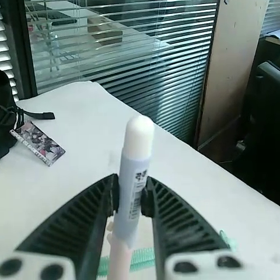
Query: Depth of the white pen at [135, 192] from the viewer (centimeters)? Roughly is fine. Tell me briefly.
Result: Looking through the camera, the white pen at [135, 192] is about 13 cm away.
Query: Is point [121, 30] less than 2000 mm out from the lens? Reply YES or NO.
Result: YES
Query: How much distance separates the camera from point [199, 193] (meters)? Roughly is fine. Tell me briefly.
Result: Relative to the camera, point [199, 193] sits at a depth of 0.49 m.
